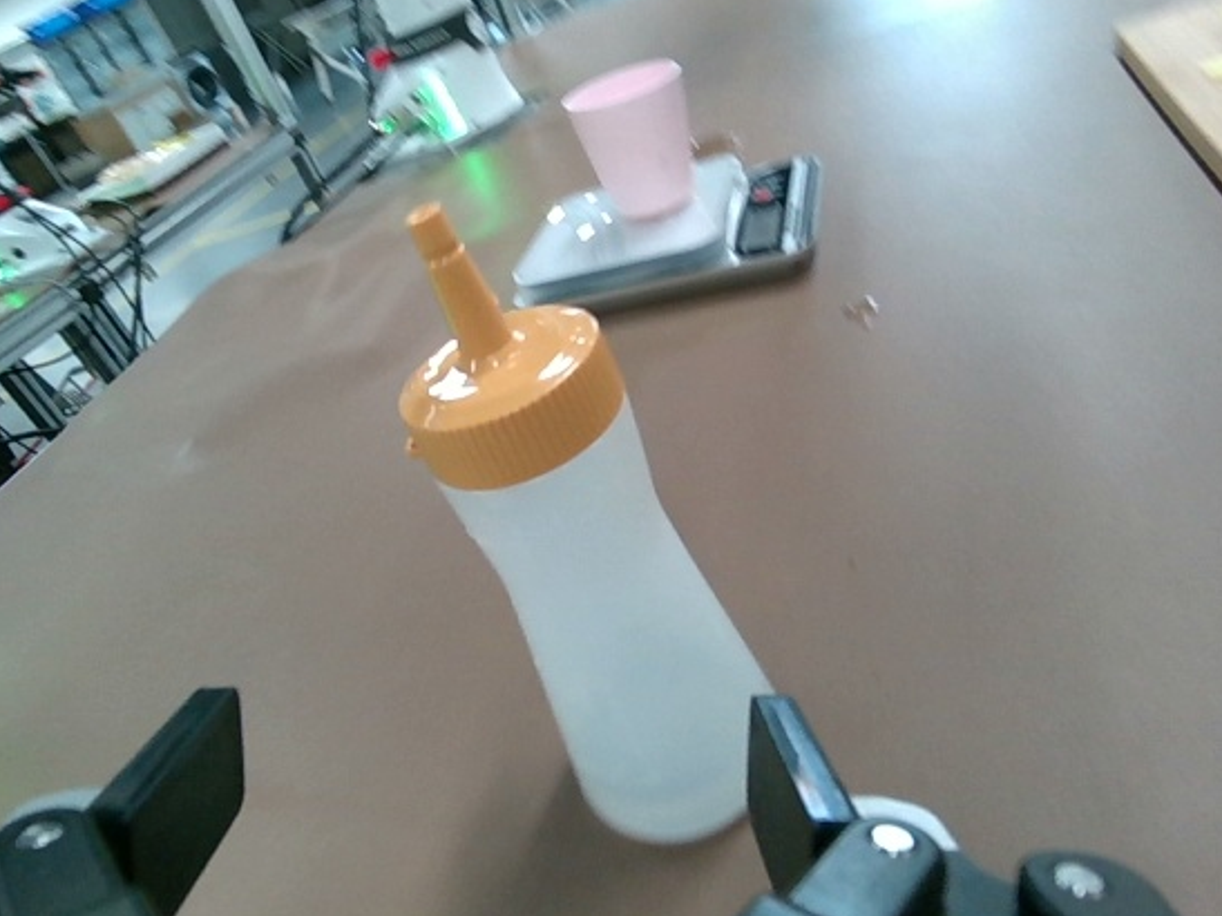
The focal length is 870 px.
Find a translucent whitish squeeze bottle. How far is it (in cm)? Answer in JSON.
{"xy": [517, 414], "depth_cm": 18.7}
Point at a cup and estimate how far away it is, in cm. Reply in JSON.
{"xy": [626, 112], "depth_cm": 52.7}
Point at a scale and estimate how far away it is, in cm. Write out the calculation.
Location: (745, 231)
Edge pixels: (520, 262), (816, 202)
Span in pixels = √((816 - 520)² + (262 - 202)²) = 302 px
True span ≈ 19.9 cm
Depth = focal length · true span / span in pixels = 870 · 19.9 / 302 = 57.3 cm
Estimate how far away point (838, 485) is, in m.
0.361
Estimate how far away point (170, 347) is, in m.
0.873
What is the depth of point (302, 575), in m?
0.454
